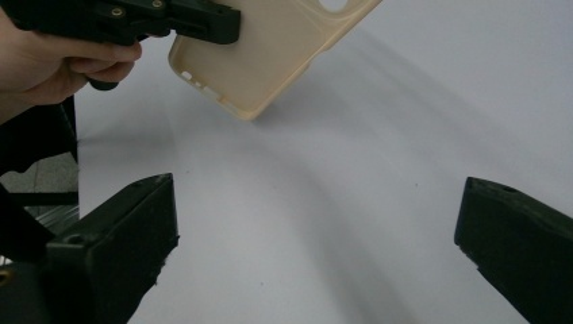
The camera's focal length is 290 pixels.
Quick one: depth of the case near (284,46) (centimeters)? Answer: about 19.4 cm
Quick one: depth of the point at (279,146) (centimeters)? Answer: about 26.3 cm
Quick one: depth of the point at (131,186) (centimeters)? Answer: about 7.9 cm
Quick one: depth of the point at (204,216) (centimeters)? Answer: about 24.3 cm
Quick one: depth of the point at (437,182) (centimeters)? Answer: about 20.5 cm
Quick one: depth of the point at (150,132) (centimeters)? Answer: about 32.6 cm
